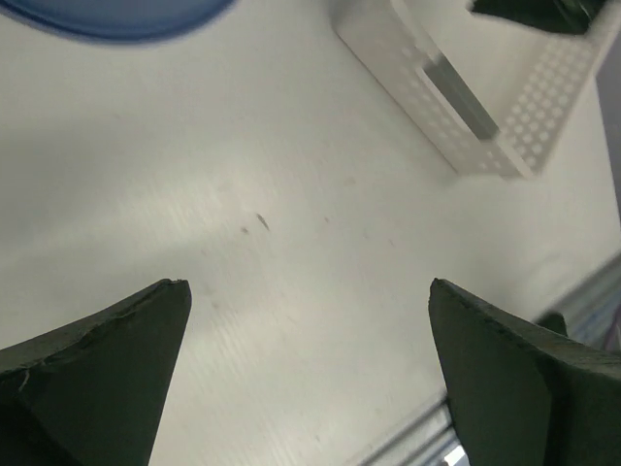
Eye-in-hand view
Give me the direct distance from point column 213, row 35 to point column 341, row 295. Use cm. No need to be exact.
23 cm

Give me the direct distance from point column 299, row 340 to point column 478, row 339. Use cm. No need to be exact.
26 cm

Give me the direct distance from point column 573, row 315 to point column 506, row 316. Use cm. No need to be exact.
53 cm

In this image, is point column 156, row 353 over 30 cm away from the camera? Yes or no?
no

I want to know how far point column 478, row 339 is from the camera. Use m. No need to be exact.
0.10 m

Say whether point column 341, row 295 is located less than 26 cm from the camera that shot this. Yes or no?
no

